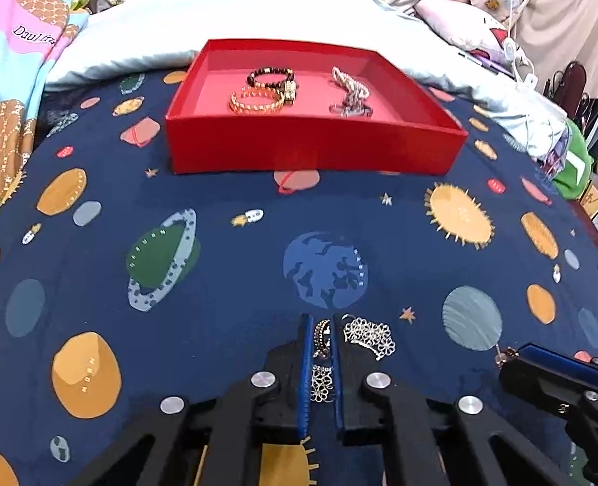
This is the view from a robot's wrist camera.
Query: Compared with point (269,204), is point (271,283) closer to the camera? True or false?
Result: true
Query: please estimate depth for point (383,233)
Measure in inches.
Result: 7.9
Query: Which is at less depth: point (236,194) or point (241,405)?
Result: point (241,405)
